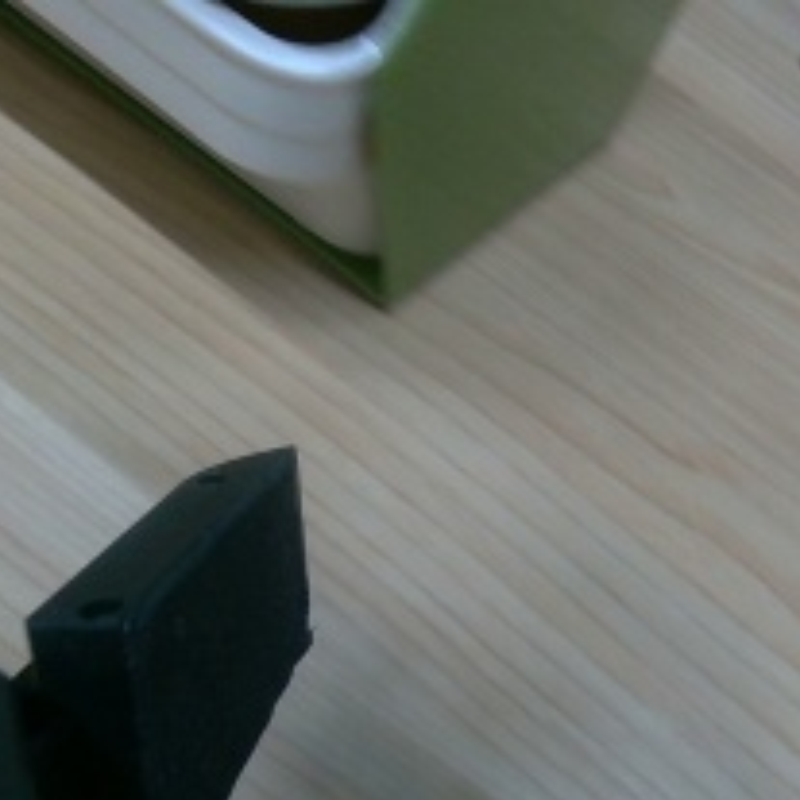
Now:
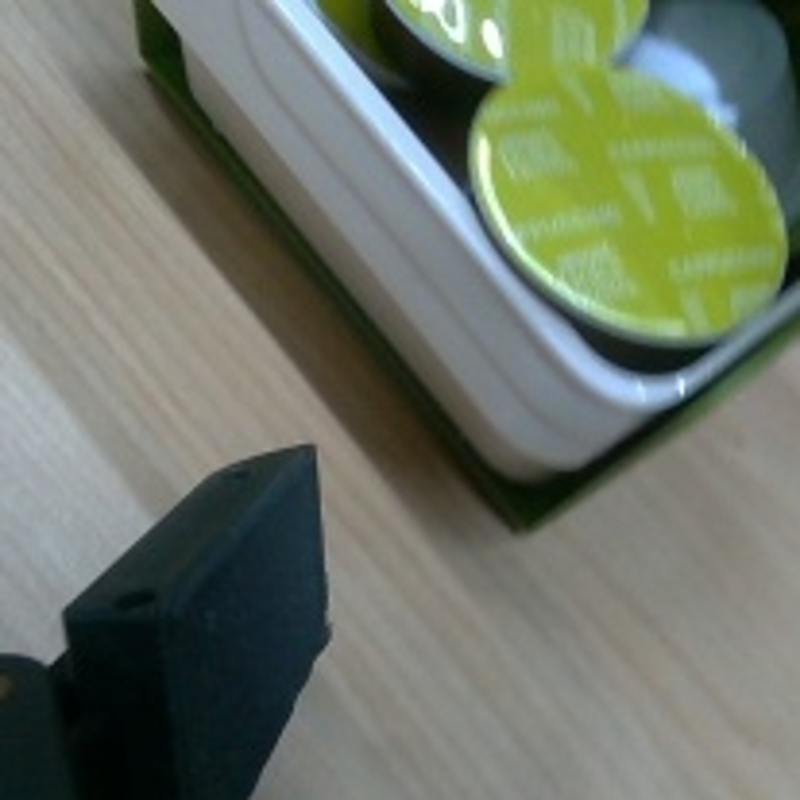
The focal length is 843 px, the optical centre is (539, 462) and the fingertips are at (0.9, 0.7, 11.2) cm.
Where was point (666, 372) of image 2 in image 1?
[355, 35]
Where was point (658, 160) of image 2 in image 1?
out of view
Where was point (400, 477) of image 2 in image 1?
[234, 272]
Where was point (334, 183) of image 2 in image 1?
out of view
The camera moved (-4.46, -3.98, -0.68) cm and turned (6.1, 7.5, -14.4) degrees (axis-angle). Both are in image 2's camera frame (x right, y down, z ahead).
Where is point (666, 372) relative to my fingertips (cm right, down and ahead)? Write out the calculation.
Same point in image 1: (355, 35)
Lens distortion: small
With the camera's turn undone = (355, 35) rotated by (-6.1, -7.5, 14.4) degrees = (349, 87)
Disparity in x = 349 - 666 = -317 px
Pixels from centre = 349 - 539 = -190 px
Depth = (focal length * move right - pixels from centre * move ahead) / disparity = (843 * (-4.46) - (-190) * (-0.68)) / (-317) = (-3759.78 - 129.2) / (-317) = -3888.98 / (-317) = 12.3 cm
Right of the camera = (x - centre x) * depth / focal length = (666 - 539) * 12.3 / 843 = 1.9 cm
Down from the camera = (y - centre y) * depth / focal length = (372 - 462) * 12.3 / 843 = -1.3 cm
Offset = (right, down, depth) - fingertips = (1.9, -1.3, 12.3) - (0.9, 0.7, 11.2) = (1.0, -2.0, 1.1) cm
Is that point where the fingertips would close? no
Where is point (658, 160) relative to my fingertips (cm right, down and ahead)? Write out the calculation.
Same point in image 1: out of view, so can't triangulate
Depth by eye ≈ 13.0 cm
Right of the camera = (x - centre x) * depth / focal length = (658 - 539) * 13.0 / 843 = 1.8 cm
Down from the camera = (y - centre y) * depth / focal length = (160 - 462) * 13.0 / 843 = -4.7 cm
Offset = (right, down, depth) - fingertips = (1.8, -4.7, 13.0) - (0.9, 0.7, 11.2) = (0.9, -5.4, 1.8) cm
Is that point where the fingertips would close? no
